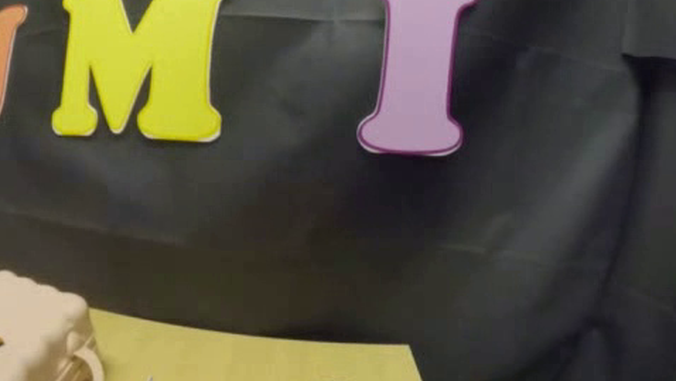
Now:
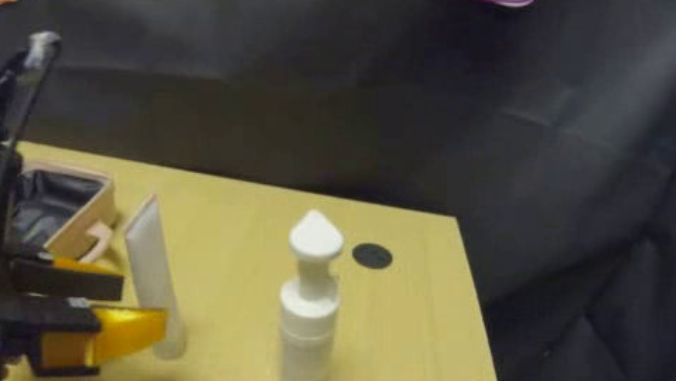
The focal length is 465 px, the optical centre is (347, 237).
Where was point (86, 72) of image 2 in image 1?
[55, 227]
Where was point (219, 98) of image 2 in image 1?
[180, 256]
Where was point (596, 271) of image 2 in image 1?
[550, 371]
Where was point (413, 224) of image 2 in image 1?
[371, 358]
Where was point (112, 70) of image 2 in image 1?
[76, 227]
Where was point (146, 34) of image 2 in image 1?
[107, 196]
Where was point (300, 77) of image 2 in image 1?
[253, 235]
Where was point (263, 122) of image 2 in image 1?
[223, 277]
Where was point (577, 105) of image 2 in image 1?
[511, 230]
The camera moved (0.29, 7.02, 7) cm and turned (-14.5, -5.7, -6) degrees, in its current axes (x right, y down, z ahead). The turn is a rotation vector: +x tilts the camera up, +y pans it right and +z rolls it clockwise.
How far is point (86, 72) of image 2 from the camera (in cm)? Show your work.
Match in image 1: (55, 227)
Lens distortion: too large to triangulate
Estimated depth ≈ 68.9 cm
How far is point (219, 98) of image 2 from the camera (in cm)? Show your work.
Match in image 1: (180, 256)
Lens distortion: too large to triangulate
Estimated depth ≈ 70.4 cm
